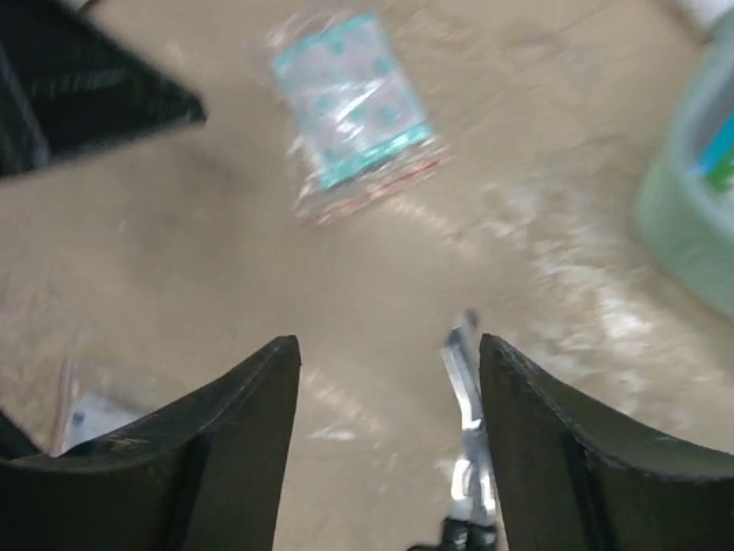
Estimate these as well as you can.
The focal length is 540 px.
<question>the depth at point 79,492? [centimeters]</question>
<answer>4.8 centimeters.</answer>
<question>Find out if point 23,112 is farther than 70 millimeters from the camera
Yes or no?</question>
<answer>Yes.</answer>
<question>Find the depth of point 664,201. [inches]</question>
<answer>7.7 inches.</answer>
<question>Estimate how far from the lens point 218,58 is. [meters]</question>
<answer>0.347 meters.</answer>
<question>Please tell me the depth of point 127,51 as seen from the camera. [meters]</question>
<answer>0.205 meters.</answer>
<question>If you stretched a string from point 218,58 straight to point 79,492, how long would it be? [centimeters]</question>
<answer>34.6 centimeters.</answer>
